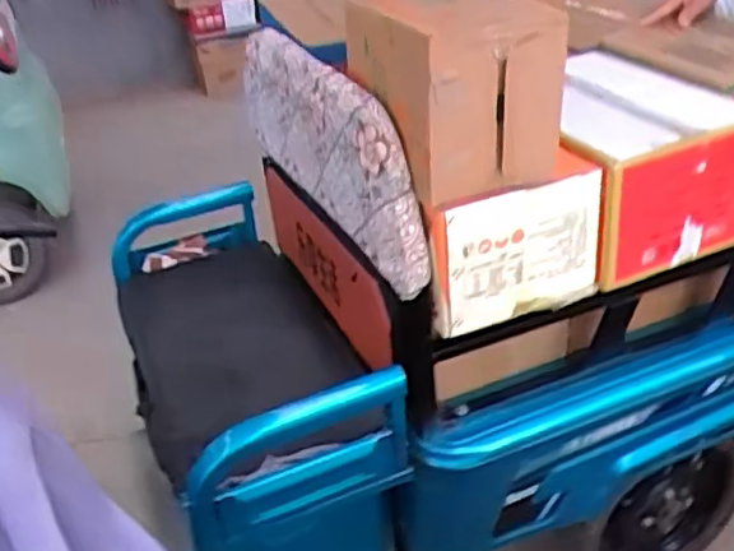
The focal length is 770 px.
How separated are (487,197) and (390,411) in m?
0.34

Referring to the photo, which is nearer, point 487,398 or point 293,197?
point 487,398

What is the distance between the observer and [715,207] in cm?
115.9

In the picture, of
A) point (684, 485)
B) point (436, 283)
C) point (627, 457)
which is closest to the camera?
point (436, 283)

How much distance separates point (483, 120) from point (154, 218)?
3.087 feet

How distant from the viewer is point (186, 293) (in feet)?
5.36

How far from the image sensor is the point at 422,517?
1282 millimetres

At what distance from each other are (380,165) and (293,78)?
0.29 metres

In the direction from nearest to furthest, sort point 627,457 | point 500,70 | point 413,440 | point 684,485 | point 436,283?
point 500,70 < point 436,283 < point 413,440 < point 627,457 < point 684,485

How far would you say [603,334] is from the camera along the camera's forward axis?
50.02 inches

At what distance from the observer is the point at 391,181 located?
1.03 metres

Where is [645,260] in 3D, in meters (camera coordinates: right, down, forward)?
(0.412, -0.022, 1.145)

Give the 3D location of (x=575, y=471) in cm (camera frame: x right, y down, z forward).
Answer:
(35.1, 32.9, 130.2)

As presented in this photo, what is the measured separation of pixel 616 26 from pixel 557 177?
51.0cm

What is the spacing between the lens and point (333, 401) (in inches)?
41.27

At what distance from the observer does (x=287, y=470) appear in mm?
1078

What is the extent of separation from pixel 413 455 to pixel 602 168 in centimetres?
51.3

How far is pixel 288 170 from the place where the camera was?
4.713 feet

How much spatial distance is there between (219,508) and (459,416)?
1.288 ft

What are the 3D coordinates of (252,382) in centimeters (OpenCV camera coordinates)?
(-21.7, 20.3, 147.4)

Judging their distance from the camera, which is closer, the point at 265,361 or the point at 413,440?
the point at 413,440

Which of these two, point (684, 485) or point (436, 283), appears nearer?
point (436, 283)

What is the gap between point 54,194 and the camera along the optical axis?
2673 millimetres
